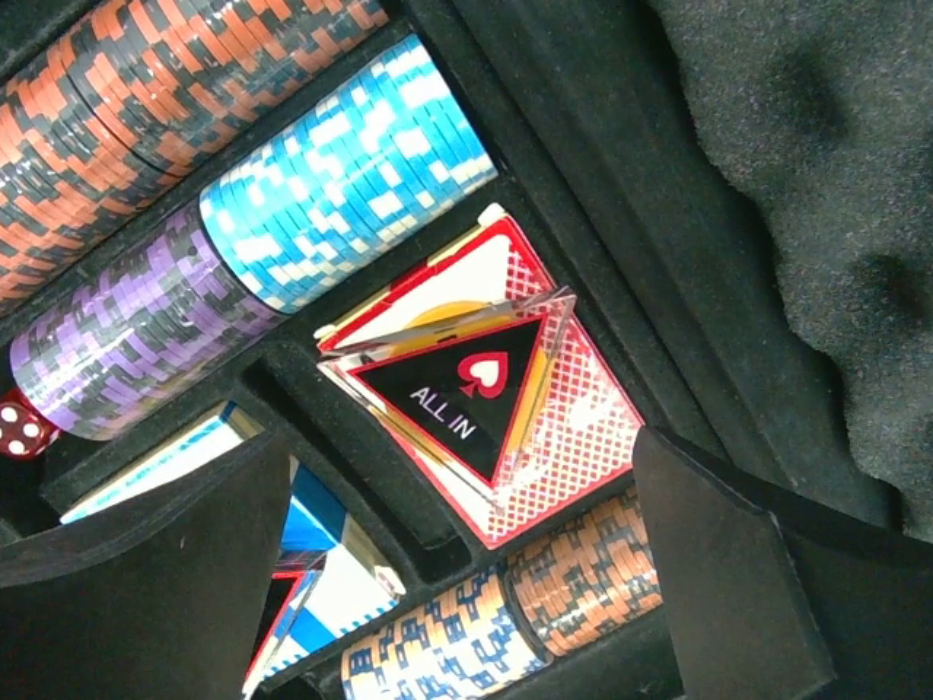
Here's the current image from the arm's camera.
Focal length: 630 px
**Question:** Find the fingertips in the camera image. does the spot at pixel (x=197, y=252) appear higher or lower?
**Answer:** higher

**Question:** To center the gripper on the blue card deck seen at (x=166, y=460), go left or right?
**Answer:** left

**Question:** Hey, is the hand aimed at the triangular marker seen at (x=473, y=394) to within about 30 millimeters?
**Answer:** yes

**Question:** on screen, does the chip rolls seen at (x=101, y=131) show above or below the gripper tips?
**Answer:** above

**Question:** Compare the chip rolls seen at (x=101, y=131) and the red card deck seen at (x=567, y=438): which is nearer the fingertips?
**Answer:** red card deck

